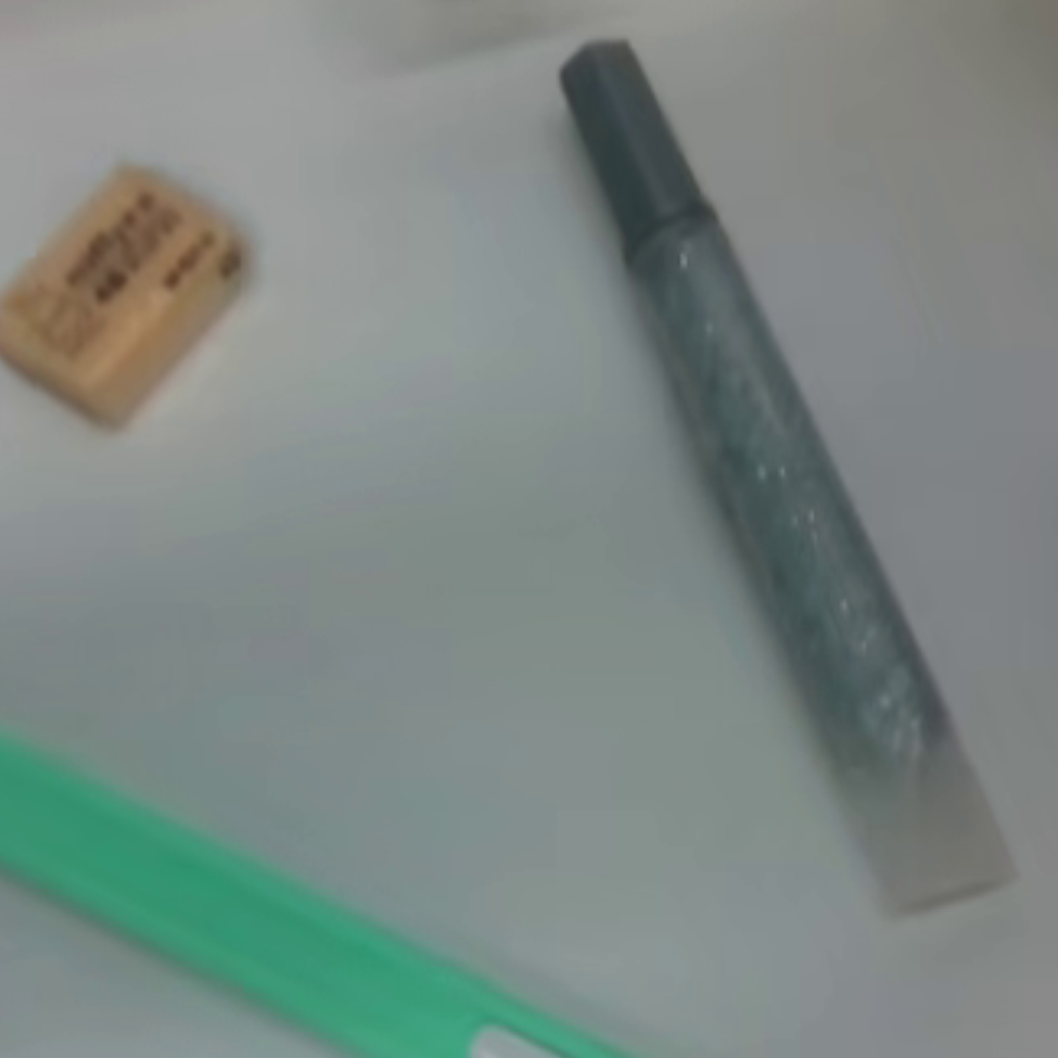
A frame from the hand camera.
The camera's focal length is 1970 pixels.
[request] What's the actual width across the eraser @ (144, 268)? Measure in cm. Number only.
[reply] 2.3
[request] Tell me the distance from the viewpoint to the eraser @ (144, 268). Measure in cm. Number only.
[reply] 26.8
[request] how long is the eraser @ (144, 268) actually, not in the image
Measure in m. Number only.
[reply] 0.033
